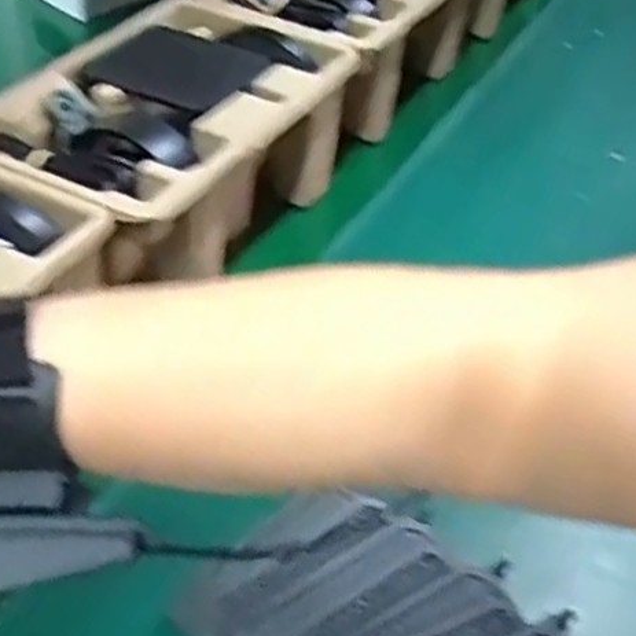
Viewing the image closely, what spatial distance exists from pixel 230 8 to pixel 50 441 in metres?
0.440

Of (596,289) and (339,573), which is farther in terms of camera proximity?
(339,573)

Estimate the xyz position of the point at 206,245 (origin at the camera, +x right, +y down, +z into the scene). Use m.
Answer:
(-0.065, -0.043, 0.555)

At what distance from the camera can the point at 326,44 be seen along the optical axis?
2.027 ft

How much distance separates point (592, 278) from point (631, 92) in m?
0.702

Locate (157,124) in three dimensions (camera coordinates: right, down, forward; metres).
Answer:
(-0.091, -0.110, 0.536)

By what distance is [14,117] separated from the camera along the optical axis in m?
0.535

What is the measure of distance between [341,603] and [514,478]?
0.469 feet

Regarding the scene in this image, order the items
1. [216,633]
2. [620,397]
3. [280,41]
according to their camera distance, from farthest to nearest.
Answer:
[280,41] > [216,633] > [620,397]

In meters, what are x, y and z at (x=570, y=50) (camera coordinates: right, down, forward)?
(0.235, -0.250, 0.858)

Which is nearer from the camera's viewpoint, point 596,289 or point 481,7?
point 596,289

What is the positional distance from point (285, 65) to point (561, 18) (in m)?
0.380

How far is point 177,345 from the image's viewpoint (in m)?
0.296

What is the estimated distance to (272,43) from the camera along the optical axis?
2.004 ft

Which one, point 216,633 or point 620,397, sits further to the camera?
point 216,633

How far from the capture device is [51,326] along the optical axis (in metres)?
0.297

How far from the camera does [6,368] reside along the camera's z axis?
0.940 ft

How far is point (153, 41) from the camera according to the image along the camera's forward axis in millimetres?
610

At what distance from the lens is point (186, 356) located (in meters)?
0.296

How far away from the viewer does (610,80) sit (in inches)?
35.40

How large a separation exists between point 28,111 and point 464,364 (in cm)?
35.5

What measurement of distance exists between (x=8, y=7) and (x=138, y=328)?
2.416 ft

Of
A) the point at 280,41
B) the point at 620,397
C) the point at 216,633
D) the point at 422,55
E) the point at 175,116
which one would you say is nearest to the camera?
the point at 620,397
